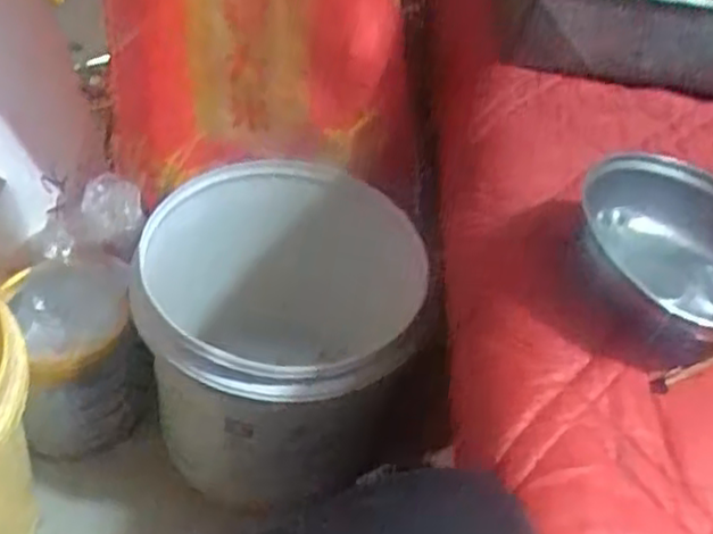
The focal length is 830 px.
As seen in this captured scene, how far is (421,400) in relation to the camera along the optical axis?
0.667 m

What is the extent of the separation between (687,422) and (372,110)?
46.5 cm

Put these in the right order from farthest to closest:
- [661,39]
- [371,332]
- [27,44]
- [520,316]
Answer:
1. [27,44]
2. [371,332]
3. [661,39]
4. [520,316]

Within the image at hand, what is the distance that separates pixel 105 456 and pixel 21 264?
9.15 inches

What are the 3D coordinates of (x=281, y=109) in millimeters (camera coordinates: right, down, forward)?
(-81, -170, 901)

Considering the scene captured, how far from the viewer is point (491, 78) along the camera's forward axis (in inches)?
27.59

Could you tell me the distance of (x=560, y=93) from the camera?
66.4 centimetres

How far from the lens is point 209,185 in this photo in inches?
33.02

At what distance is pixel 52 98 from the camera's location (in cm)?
116.9

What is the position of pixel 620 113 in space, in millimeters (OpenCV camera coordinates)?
(209, -122, 660)

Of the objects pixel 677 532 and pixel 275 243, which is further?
pixel 275 243

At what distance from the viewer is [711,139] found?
2.200ft

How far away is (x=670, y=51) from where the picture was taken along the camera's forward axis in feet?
2.217

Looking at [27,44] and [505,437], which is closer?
[505,437]

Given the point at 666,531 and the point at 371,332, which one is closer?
the point at 666,531

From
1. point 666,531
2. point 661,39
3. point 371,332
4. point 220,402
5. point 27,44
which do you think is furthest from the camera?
point 27,44

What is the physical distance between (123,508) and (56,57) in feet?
2.005

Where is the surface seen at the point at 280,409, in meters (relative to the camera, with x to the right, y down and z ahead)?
(-0.064, 0.120, 0.702)

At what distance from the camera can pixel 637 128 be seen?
2.185ft

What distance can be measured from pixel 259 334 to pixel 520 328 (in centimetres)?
40.7

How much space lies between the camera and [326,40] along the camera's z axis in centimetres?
79.9

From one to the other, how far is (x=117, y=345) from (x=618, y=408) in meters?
0.479

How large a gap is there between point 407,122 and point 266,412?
1.094 feet
